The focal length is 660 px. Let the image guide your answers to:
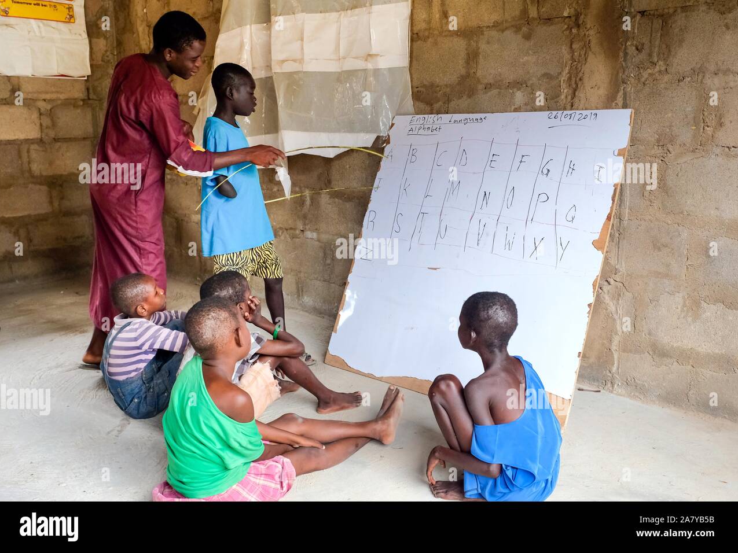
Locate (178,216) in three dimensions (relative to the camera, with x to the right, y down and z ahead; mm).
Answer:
(-1454, -457, 5035)

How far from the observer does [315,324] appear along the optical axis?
159 inches

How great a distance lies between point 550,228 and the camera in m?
2.86

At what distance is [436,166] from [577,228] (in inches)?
32.4

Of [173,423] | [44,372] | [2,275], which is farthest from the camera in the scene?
[2,275]

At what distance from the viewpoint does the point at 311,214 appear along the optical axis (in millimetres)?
4147

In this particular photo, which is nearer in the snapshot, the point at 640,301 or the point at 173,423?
the point at 173,423

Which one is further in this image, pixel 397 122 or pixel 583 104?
pixel 397 122

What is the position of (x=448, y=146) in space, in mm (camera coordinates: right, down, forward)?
(393, -644, 3273)

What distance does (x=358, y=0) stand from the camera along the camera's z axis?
11.4 ft

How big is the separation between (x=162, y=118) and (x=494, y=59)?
1574 millimetres

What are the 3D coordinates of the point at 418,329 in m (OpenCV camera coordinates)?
(0.24, 0.25, 3.13)

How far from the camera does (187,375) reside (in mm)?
1998

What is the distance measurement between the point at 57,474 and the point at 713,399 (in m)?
2.61

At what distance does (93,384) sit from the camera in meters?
3.21

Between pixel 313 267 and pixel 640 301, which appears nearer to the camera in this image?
pixel 640 301

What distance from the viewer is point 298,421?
237cm

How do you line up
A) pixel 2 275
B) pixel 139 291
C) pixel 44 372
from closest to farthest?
1. pixel 139 291
2. pixel 44 372
3. pixel 2 275

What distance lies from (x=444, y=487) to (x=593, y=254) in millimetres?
1157

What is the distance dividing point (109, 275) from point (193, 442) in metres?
1.55

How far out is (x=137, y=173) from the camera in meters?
3.10

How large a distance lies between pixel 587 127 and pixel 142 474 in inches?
89.8

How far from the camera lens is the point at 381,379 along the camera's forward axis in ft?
10.4
